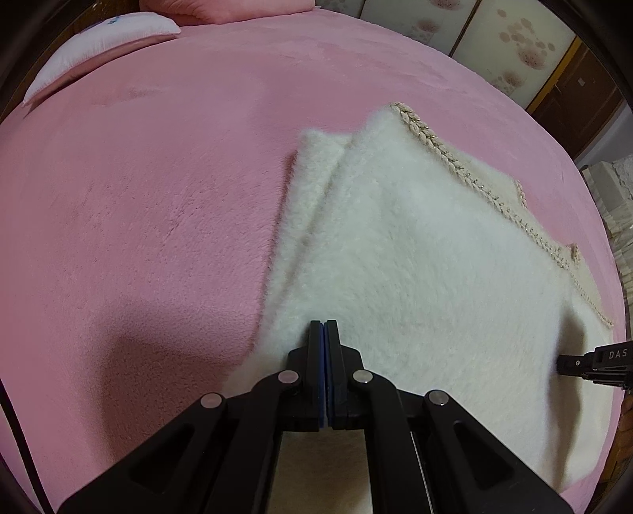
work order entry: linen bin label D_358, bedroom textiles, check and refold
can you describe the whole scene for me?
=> a bed with a fuzzy pink cover fills most of the view, and a folded cream-white fluffy cloth with a braided edge lies on it. black gripper jaws reach in from the bottom, and there are pillows at the top left. behind the bed are pale panels with a brownish floral pattern and a dark brown wooden surface.
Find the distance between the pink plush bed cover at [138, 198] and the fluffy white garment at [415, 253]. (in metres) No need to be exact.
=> 0.18 m
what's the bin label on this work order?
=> D_358
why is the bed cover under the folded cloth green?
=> it's not green, it's pink
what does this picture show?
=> a black gripper over a folded fluffy white cloth lying on a pink bed.
